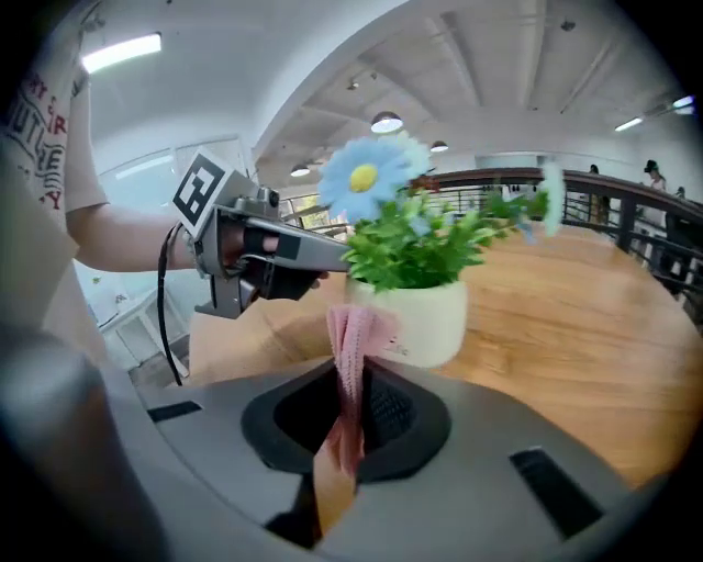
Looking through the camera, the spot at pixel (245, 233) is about 5.5 in away.
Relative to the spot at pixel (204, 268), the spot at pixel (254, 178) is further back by 68.1 in.
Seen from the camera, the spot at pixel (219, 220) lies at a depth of 4.8 in.
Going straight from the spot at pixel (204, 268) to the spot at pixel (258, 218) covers 3.1 in.
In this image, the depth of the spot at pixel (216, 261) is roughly 5.1 in.
